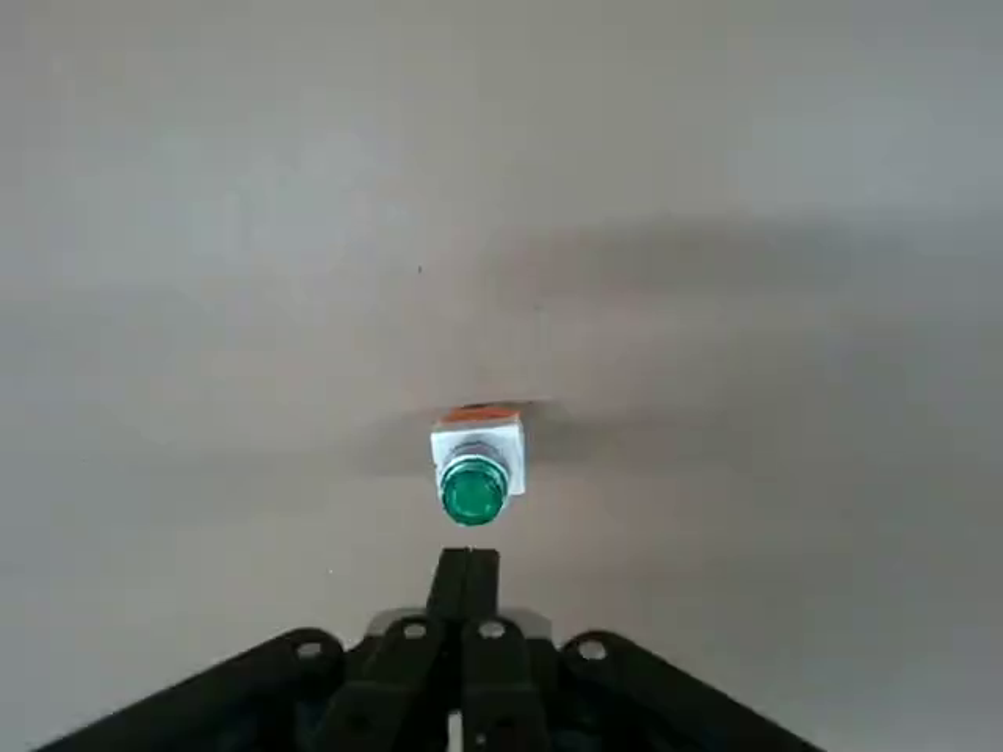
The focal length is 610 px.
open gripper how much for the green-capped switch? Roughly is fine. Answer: 25 mm
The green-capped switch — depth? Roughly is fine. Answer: 218 mm
